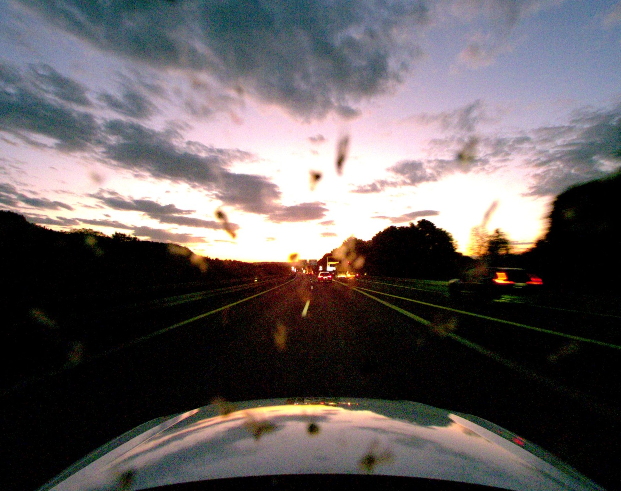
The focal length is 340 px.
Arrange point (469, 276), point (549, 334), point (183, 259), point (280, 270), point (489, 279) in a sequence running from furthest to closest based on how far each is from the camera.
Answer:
point (280, 270), point (183, 259), point (469, 276), point (489, 279), point (549, 334)

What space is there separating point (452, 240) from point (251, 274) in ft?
202

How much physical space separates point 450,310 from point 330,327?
5468mm

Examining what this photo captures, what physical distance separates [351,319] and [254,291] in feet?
55.3

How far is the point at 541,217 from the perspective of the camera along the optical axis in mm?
24276

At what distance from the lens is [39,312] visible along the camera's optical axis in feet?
21.8

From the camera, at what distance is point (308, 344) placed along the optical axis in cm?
689

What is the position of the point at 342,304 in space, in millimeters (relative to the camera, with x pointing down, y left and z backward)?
(2625, -1436, -15129)

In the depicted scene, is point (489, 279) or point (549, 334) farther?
point (489, 279)

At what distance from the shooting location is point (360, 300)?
1700 centimetres

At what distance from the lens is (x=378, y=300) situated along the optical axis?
55.0 feet

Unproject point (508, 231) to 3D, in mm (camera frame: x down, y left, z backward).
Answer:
(-1425, -20203, -34890)

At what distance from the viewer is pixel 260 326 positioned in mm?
9410

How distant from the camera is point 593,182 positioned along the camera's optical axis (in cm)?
2164

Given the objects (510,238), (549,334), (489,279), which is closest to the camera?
(549,334)

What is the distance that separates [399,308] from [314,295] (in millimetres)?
8423

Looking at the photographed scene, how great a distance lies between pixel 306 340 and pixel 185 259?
38.9 ft

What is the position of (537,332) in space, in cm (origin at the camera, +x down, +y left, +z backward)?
(199, -531, -782)

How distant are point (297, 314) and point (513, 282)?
8.28 meters

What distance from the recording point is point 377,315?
36.6 feet

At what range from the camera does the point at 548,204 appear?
77.1 ft

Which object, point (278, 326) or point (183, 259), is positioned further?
point (183, 259)

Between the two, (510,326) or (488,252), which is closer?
(510,326)
